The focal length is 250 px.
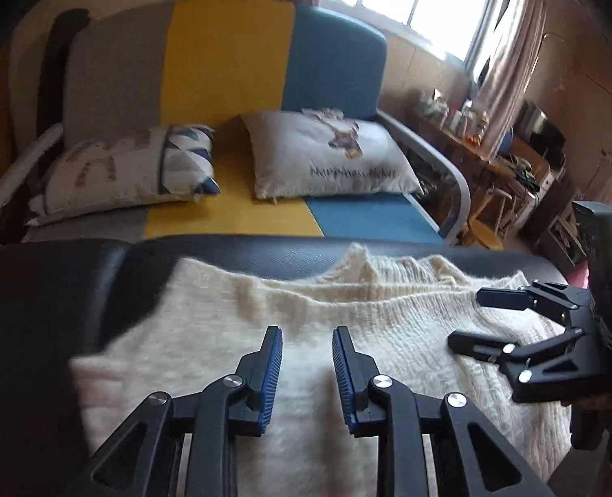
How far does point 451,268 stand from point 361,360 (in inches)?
7.54

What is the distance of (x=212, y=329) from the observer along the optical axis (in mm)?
124

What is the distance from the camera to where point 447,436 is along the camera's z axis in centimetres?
4.9

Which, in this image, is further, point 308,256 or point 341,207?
point 341,207

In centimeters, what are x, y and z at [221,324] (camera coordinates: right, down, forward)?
(-4.7, 4.2, 12.8)

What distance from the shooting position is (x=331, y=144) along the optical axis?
63.9 centimetres

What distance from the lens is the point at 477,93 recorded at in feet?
3.466

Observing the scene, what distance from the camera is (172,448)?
48mm

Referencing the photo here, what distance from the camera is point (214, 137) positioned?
2.305 ft

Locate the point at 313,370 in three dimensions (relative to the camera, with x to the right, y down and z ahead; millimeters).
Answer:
(4, 63, 119)

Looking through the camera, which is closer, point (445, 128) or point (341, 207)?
point (341, 207)

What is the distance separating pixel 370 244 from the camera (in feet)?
0.873

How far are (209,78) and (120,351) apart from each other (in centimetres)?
76.9

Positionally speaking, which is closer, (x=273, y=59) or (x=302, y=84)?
(x=273, y=59)

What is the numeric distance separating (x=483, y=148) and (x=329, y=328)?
1511mm

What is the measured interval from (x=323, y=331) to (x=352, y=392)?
0.076 meters

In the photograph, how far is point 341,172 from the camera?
641mm
